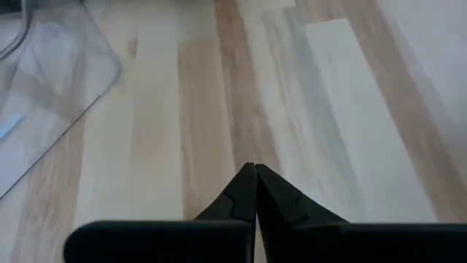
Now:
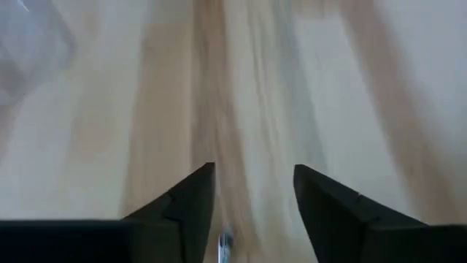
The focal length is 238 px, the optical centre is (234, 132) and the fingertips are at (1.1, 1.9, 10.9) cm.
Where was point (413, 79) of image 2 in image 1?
[419, 71]
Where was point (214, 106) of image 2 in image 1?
[246, 108]
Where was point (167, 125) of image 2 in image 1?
[209, 127]
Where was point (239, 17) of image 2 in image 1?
[257, 27]
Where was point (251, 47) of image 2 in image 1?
[271, 54]
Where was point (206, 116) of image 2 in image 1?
[241, 117]
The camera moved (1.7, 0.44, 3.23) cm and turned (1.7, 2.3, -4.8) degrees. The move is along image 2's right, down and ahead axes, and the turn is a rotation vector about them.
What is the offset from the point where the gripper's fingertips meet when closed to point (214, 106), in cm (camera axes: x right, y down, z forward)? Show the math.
Same point in image 1: (246, 108)
Lens distortion: small
Without the rotation = (246, 108) rotated by (-1.7, -2.3, 4.8) degrees = (238, 116)
Disparity in x = 238 - 214 = 24 px
Pixels from centre = 238 - 234 = 4 px
Depth = (focal length * move right - pixels from centre * move ahead) / disparity = (238 * 1.7 - 4 * 3.23) / 24 = (404.6 - 12.92) / 24 = 391.68 / 24 = 16.3 cm
Right of the camera = (x - centre x) * depth / focal length = (214 - 234) * 16.3 / 238 = -1.4 cm
Down from the camera = (y - centre y) * depth / focal length = (106 - 132) * 16.3 / 238 = -1.8 cm
Offset = (right, down, depth) - fingertips = (-1.4, -1.8, 16.3) - (1.1, 1.9, 10.9) = (-2.5, -3.7, 5.4) cm
Would the fingertips close on that exact spot? no
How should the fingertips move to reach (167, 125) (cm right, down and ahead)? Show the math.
Same point in image 1: (209, 127)
Lens distortion: small
Without the rotation = (209, 127) rotated by (-1.7, -2.3, 4.8) degrees = (200, 132)
Disparity in x = 200 - 167 = 33 px
Pixels from centre = 200 - 234 = -34 px
Depth = (focal length * move right - pixels from centre * move ahead) / disparity = (238 * 1.7 - (-34) * 3.23) / 33 = (404.6 - (-109.82)) / 33 = 514.42 / 33 = 15.6 cm
Right of the camera = (x - centre x) * depth / focal length = (167 - 234) * 15.6 / 238 = -4.4 cm
Down from the camera = (y - centre y) * depth / focal length = (125 - 132) * 15.6 / 238 = -0.5 cm
Offset = (right, down, depth) - fingertips = (-4.4, -0.5, 15.6) - (1.1, 1.9, 10.9) = (-5.5, -2.4, 4.7) cm
Would the fingertips close on that exact spot? no
